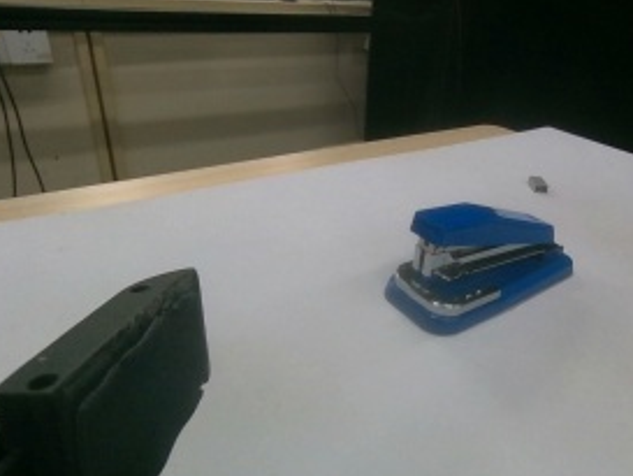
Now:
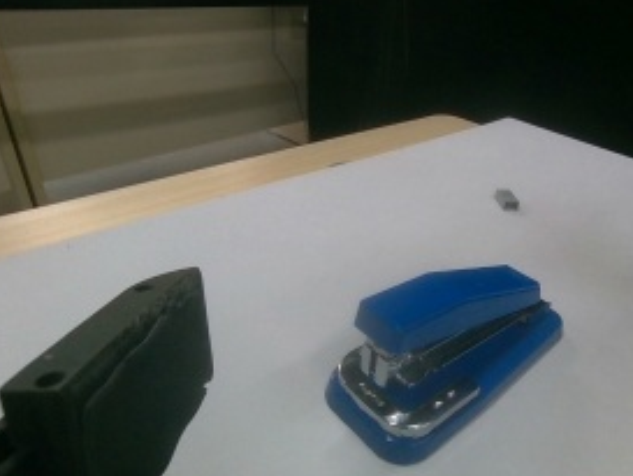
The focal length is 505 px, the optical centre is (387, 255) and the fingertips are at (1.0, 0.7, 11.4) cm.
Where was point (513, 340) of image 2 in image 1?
[531, 268]
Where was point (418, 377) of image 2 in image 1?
[454, 274]
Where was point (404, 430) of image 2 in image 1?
[442, 310]
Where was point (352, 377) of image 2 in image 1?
[405, 274]
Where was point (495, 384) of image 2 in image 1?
[514, 293]
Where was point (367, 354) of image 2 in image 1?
[418, 253]
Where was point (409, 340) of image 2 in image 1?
[449, 237]
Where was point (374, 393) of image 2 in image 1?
[421, 286]
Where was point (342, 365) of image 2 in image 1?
[397, 271]
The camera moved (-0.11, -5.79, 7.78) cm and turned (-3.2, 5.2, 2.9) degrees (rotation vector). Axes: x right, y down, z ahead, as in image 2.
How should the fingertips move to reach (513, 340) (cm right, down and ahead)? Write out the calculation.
In image 1: (531, 268)
Lens distortion: small
With the camera's turn undone = (531, 268) rotated by (3.2, -5.2, -2.9) degrees = (482, 234)
Disparity in y = 234 - 340 = -106 px
Pixels from centre = 234 - 255 = -21 px
Depth = (focal length × move down - pixels from centre × move ahead) / disparity = (505 × (-5.79) - (-21) × 7.78) / (-106) = (-2923.95 - (-163.38)) / (-106) = -2760.57 / (-106) = 26.0 cm
Right of the camera = (x - centre x) × depth / focal length = (513 - 387) × 26.0 / 505 = 6.5 cm
Down from the camera = (y - centre y) × depth / focal length = (340 - 255) × 26.0 / 505 = 4.4 cm
From the fingertips = (right, down, depth) - fingertips = (6.5, 4.4, 26.0) - (1.0, 0.7, 11.4) = (5.5, 3.7, 14.6) cm
Between the fingers? no
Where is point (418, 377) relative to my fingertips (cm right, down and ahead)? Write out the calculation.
In image 1: (454, 274)
Lens distortion: small
With the camera's turn undone = (454, 274) rotated by (3.2, -5.2, -2.9) degrees = (408, 244)
Disparity in y = 244 - 377 = -133 px
Pixels from centre = 244 - 255 = -11 px
Depth = (focal length × move down - pixels from centre × move ahead) / disparity = (505 × (-5.79) - (-11) × 7.78) / (-133) = (-2923.95 - (-85.58)) / (-133) = -2838.37 / (-133) = 21.3 cm
Right of the camera = (x - centre x) × depth / focal length = (418 - 387) × 21.3 / 505 = 1.3 cm
Down from the camera = (y - centre y) × depth / focal length = (377 - 255) × 21.3 / 505 = 5.1 cm
From the fingertips = (right, down, depth) - fingertips = (1.3, 5.1, 21.3) - (1.0, 0.7, 11.4) = (0.3, 4.4, 9.9) cm
Between the fingers? no
